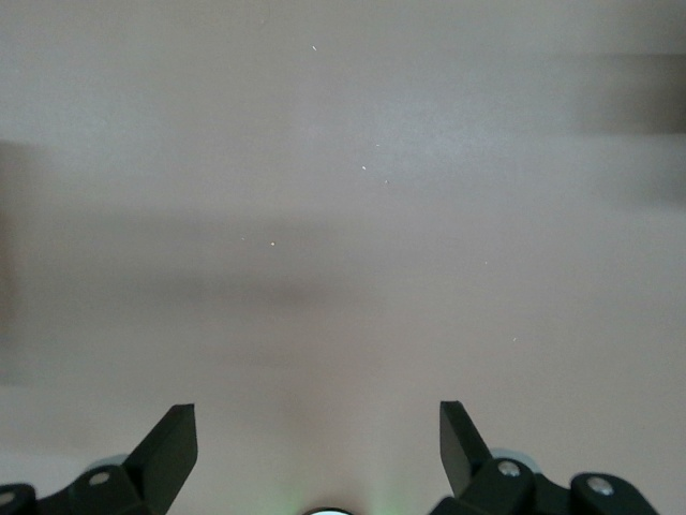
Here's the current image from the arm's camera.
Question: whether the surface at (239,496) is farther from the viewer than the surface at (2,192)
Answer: yes

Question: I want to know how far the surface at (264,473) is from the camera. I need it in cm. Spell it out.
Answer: seventy centimetres

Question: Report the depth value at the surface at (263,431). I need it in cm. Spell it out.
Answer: sixty-nine centimetres

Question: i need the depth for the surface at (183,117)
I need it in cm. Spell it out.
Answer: fifty-eight centimetres

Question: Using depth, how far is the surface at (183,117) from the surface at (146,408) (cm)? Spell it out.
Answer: forty-seven centimetres

